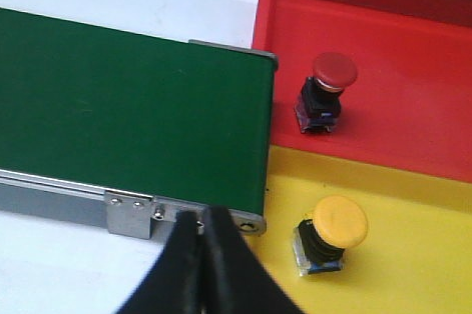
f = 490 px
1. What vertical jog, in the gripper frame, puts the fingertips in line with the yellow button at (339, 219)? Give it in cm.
Shift 11.4 centimetres down.
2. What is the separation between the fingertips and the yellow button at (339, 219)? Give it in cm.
approx 24.1 centimetres
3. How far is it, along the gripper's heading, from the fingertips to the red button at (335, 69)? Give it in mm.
It's 299 millimetres.
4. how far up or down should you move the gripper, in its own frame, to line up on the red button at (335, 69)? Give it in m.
In the gripper frame, the vertical correction needed to align with the red button at (335, 69) is 0.038 metres down.
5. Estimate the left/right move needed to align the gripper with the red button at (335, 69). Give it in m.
Close to 0.105 metres to the right.
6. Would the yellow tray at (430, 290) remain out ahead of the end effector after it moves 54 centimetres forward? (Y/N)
N
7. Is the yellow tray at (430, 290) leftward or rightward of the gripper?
Confirmed: right.
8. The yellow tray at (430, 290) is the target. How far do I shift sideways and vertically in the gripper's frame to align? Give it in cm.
Move 17.3 centimetres to the right and 19.4 centimetres down.
